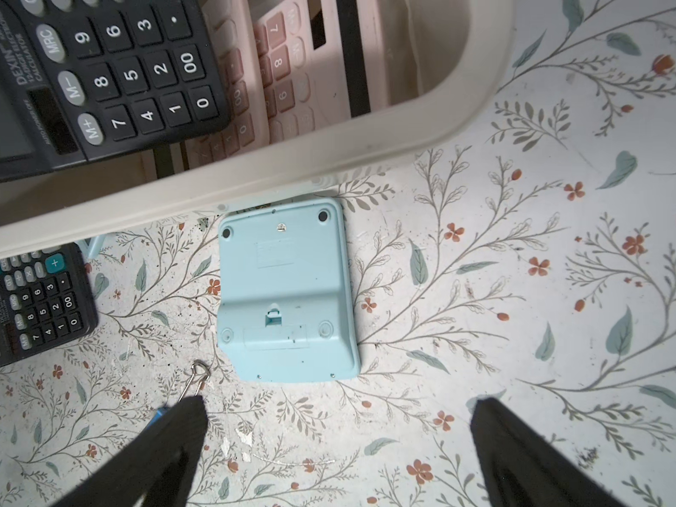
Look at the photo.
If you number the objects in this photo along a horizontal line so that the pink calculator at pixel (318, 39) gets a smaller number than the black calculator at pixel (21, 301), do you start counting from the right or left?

Right.

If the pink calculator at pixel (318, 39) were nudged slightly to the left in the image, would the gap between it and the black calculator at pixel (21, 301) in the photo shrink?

Yes.

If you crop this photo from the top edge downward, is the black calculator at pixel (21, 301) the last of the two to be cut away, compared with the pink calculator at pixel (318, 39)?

Yes.

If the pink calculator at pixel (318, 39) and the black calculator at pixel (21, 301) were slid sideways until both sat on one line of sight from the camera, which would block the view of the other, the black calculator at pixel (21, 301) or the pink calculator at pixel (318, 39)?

The pink calculator.

